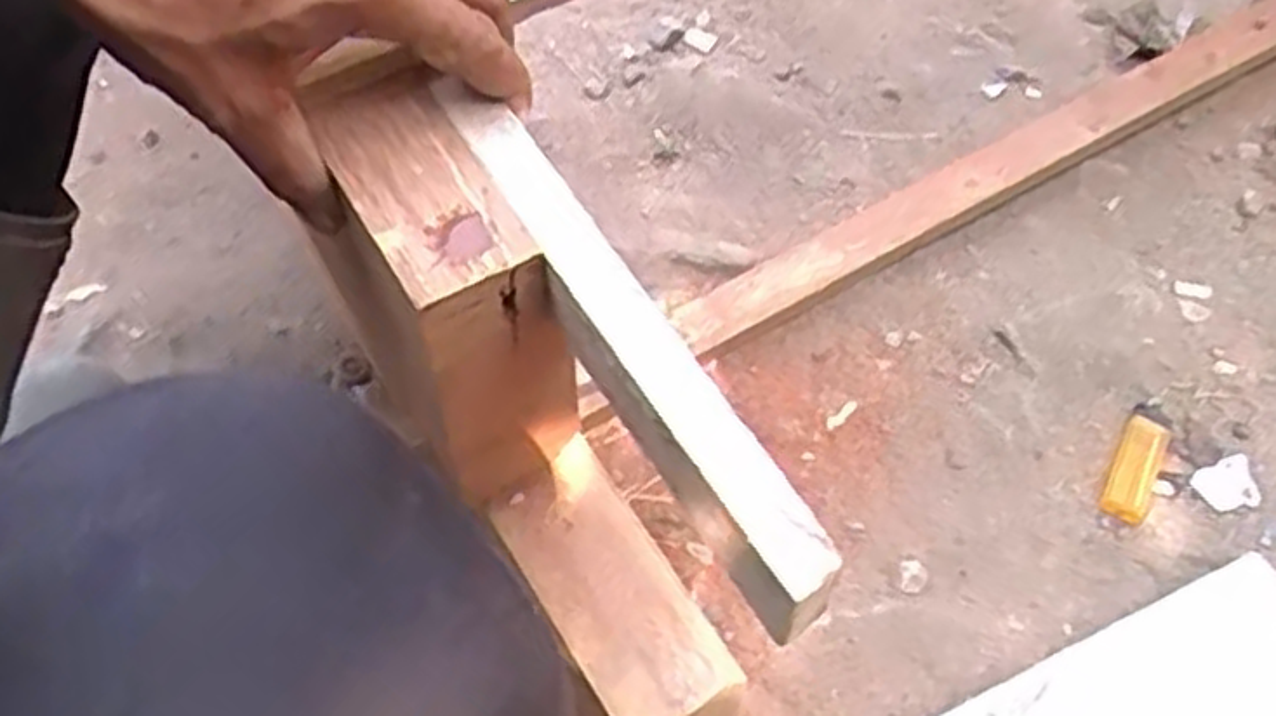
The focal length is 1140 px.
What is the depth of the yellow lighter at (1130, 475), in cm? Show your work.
Opposite edges: (1149, 418), (1119, 520)
Actual size ~ 6.2 cm
Size in pixels = sqrt((1149 - 1119)**2 + (520 - 418)**2) = 106 px
Distance from the camera = focal length * actual size / size in pixels = 1140 * 6.2 / 106 = 66.7 cm
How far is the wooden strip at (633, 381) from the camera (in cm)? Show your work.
Opposite edges: (444, 78), (818, 612)
Actual size ~ 20.9 cm
Size in pixels = sqrt((818 - 444)**2 + (612 - 78)**2) = 652 px
Distance from the camera = focal length * actual size / size in pixels = 1140 * 20.9 / 652 = 36.5 cm
